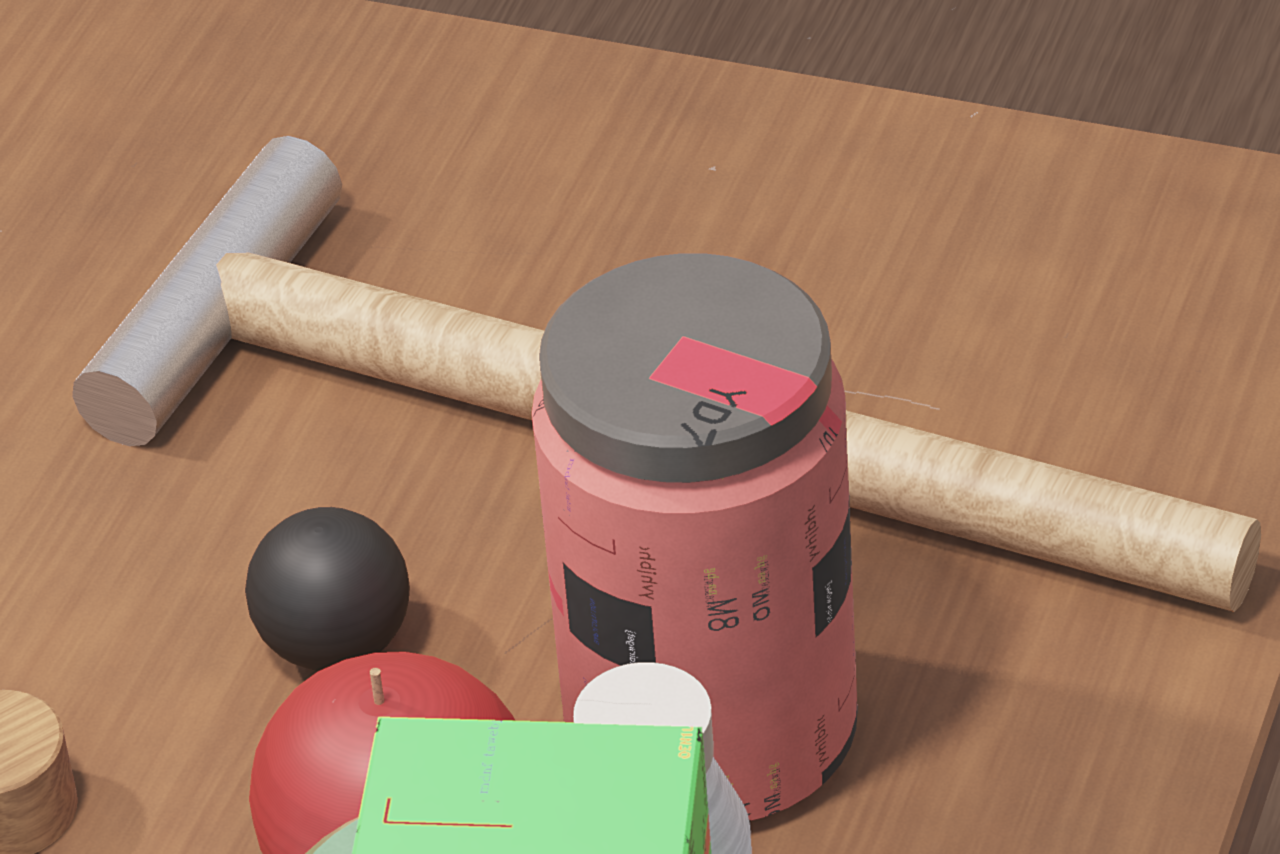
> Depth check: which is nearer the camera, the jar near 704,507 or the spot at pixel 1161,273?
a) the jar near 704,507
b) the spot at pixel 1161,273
a
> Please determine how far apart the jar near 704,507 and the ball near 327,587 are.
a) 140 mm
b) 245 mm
a
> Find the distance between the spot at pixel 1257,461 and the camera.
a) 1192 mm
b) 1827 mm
a
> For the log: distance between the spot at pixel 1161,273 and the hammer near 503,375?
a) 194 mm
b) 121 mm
a
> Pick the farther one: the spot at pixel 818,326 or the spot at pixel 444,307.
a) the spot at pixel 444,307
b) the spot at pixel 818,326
a
